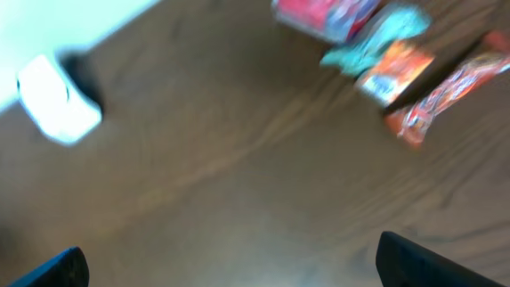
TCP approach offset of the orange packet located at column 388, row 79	306 millimeters.
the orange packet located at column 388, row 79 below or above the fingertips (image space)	Above.
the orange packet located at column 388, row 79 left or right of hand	Right.
